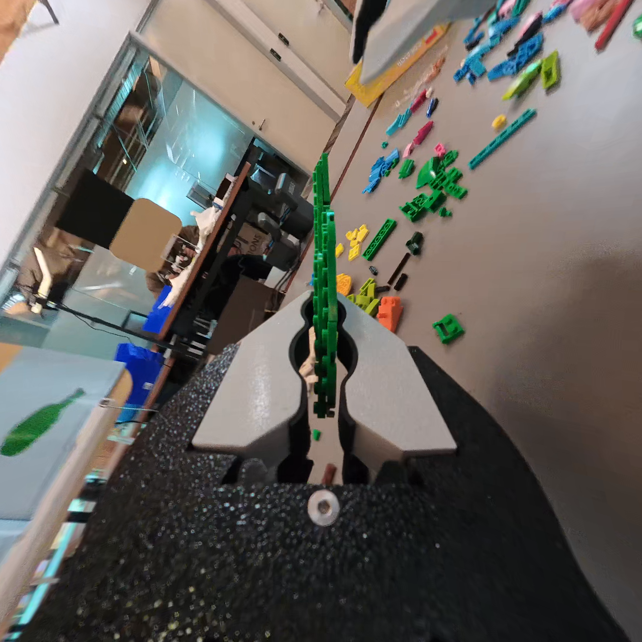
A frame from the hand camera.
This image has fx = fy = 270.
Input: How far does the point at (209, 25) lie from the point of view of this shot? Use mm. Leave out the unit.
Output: 3232
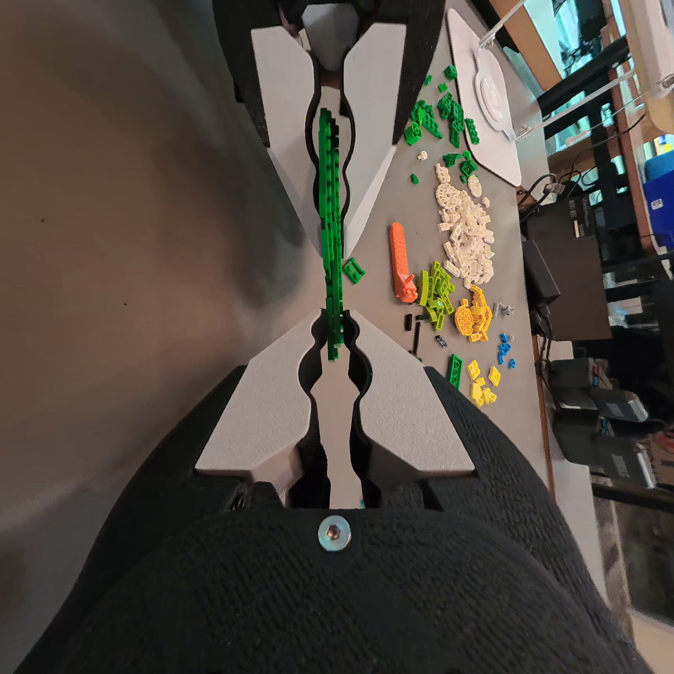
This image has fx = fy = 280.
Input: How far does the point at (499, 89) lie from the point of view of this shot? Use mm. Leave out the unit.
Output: 453
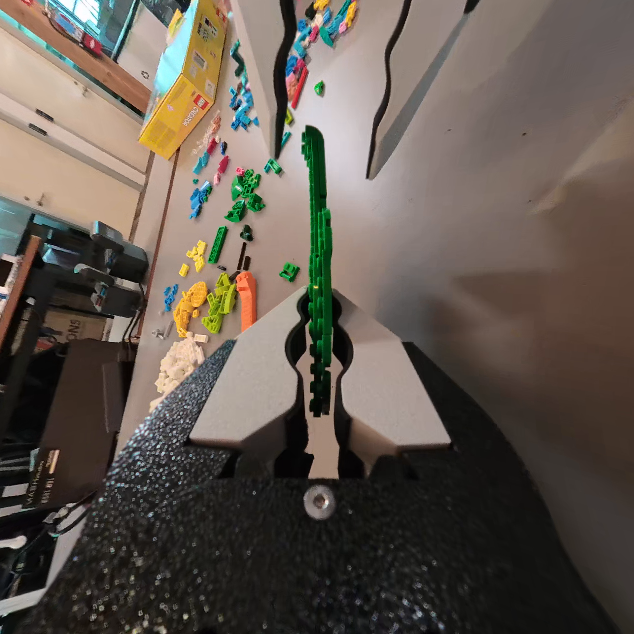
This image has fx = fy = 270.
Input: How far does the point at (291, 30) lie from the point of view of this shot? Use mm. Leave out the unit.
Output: 103
